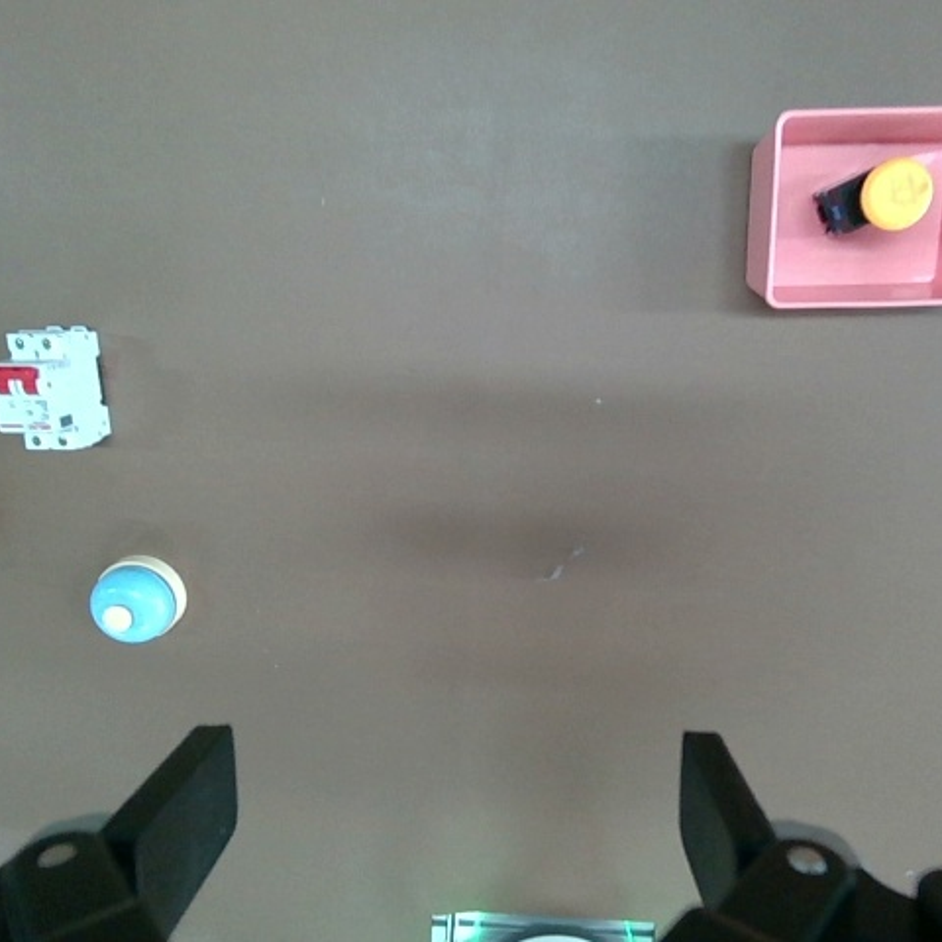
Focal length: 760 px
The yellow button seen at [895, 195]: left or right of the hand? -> Should be right.
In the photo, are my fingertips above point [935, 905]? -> Yes.
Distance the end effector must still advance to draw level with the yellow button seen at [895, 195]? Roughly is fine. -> The yellow button seen at [895, 195] is 0.28 meters ahead.
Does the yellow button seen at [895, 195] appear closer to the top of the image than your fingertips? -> Yes.
